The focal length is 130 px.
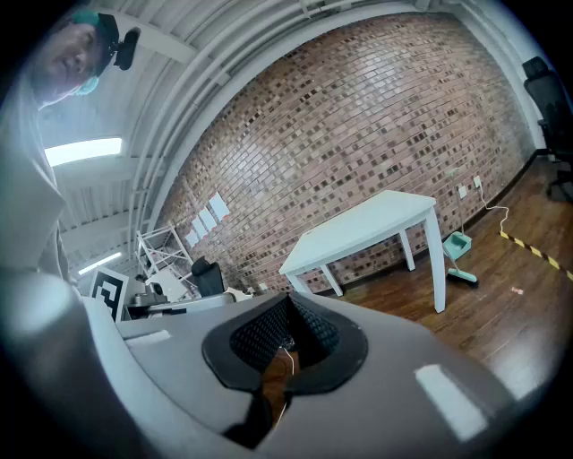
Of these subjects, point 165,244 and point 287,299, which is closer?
point 287,299

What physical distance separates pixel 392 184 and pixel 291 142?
88.6 centimetres

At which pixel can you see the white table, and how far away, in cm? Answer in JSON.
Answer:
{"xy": [362, 236], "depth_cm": 52.0}

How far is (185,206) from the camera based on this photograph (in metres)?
1.708

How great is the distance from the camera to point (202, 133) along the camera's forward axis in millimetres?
1282

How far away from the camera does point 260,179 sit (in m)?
1.221

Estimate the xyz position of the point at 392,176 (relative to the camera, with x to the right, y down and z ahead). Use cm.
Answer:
(79.9, -38.6, 85.6)

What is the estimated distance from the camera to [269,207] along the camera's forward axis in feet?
4.159

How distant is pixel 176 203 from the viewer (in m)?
1.781

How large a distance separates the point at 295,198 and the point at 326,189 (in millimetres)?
278

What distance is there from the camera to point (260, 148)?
1.134m

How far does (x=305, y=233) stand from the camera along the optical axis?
116.8 cm

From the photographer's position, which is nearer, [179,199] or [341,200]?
[341,200]

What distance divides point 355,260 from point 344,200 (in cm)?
55.4

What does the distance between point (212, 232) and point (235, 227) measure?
1.388 ft

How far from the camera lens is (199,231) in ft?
5.692

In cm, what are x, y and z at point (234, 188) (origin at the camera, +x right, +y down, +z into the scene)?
(-57.6, -39.8, 134.2)

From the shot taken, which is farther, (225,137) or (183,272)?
(183,272)
